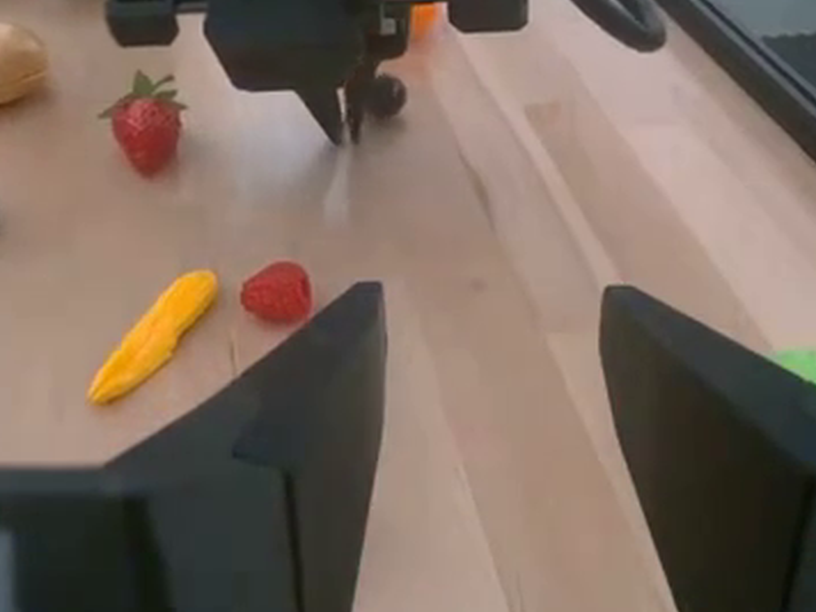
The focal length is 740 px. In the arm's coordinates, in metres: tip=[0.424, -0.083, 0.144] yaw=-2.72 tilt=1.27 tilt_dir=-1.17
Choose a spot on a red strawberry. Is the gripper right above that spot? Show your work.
Red strawberry: pixel (280, 285)
Where the gripper would land: below the image
Gap right in the image ~ -0.053 m
Gap up in the image ~ 0.134 m
Image right, in the arm's axes = (cos(yaw), sin(yaw)) = (cos(-2.72), sin(-2.72)) = (-0.912, -0.409)
Image up, in the arm's axes = (-sin(yaw), cos(yaw)) = (0.409, -0.912)
Move = gap right * image right + gap up * image up = -0.053 * (-0.912, -0.409) + 0.134 * (0.409, -0.912) = (0.103, -0.101) m
New position = tip + move = (0.424, -0.083) + (0.103, -0.101) = (0.527, -0.184) m
Length of the move = sqrt(0.103**2 + (-0.101)**2) = 0.144 m
Lined up (within 0.02 m)? 0.144 >= 0.02, so no
